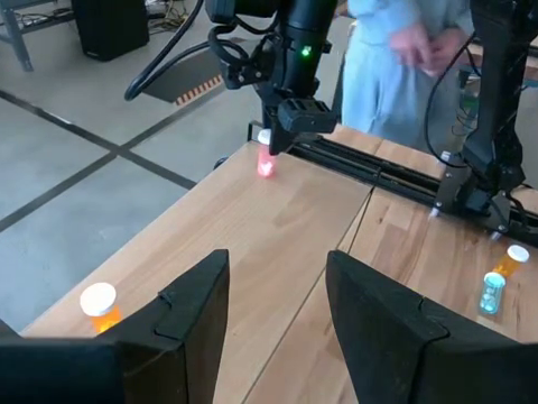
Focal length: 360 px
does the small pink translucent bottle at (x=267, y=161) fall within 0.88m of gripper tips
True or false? True.
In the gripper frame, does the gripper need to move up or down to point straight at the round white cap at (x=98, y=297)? Down.
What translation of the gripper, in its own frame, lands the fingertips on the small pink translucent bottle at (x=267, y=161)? 10mm to the right, 56mm down, 386mm forward.
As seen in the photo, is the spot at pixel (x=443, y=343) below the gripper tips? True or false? True.
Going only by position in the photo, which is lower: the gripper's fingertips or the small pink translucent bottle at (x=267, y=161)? The gripper's fingertips.
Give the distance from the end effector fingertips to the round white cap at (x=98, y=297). Approximately 221mm.
